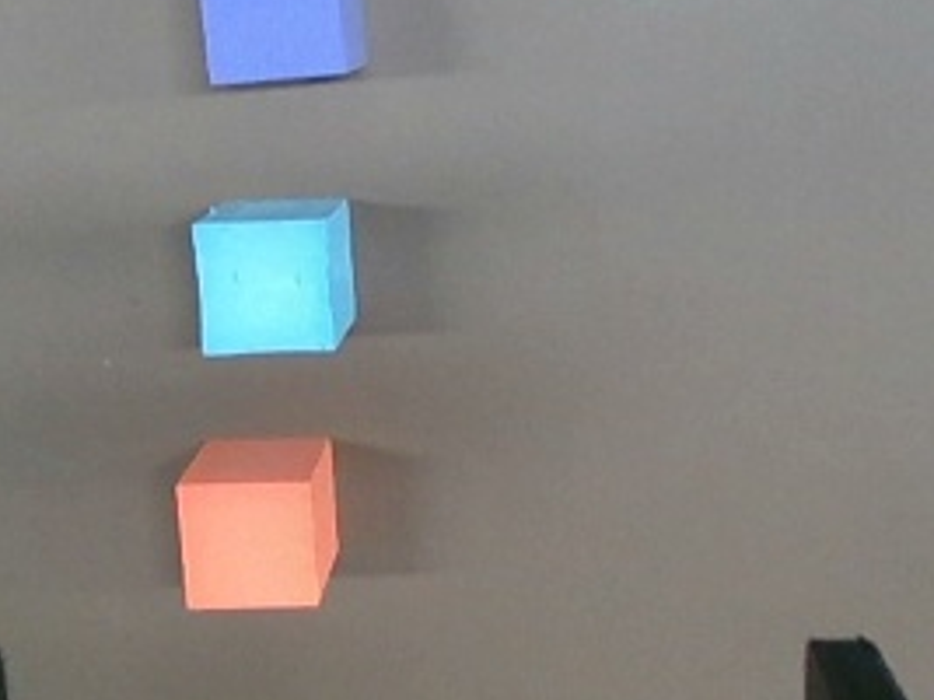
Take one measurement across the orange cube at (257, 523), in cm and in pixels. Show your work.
Actual span ≈ 7.9 cm
Opposite edges: (257, 439), (257, 607)
Span in the image = 607 - 439 = 168 px
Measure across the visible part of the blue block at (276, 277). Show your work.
Actual span ≈ 6.7 cm
Opposite edges: (202, 280), (352, 274)
Span in the image = √((352 - 202)² + (280 - 274)²) = 150 px
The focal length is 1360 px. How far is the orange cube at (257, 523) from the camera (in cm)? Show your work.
Depth = focal length · actual span / span in the image = 1360 · 7.9 / 168 = 64.0 cm
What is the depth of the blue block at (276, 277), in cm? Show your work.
Depth = focal length · actual span / span in the image = 1360 · 6.7 / 150 = 60.7 cm
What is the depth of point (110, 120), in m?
0.651
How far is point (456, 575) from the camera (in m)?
0.677
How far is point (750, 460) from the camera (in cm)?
65.9
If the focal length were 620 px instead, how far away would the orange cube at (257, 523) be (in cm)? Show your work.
Depth = focal length · actual span / span in the image = 620 · 7.9 / 168 = 29.2 cm
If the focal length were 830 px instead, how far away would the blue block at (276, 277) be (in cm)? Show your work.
Depth = focal length · actual span / span in the image = 830 · 6.7 / 150 = 37.1 cm
